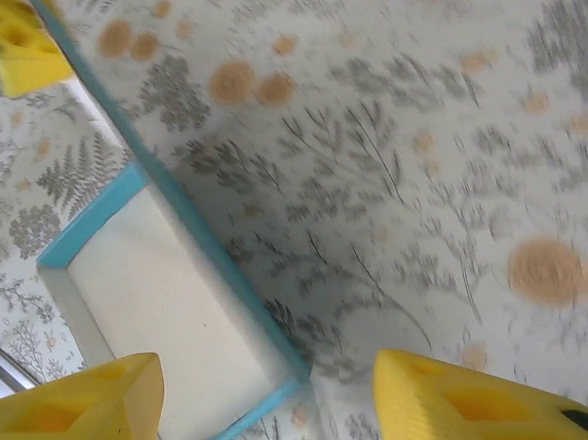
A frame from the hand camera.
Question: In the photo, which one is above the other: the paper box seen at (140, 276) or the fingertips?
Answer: The paper box seen at (140, 276)

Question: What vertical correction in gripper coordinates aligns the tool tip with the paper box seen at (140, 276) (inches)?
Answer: Down: 4.2 in

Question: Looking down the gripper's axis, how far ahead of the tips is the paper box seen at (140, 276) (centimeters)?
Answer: Roughly 20.3 cm

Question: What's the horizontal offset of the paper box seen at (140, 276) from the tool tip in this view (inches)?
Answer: Left: 3.9 in

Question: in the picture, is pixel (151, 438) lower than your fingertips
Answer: Yes

